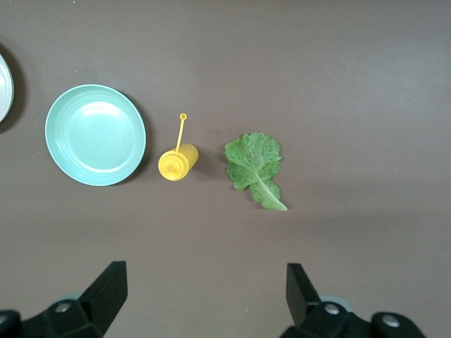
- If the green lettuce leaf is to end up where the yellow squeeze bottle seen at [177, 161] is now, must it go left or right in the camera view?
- left
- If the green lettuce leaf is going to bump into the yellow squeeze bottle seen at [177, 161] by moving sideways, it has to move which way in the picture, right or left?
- left
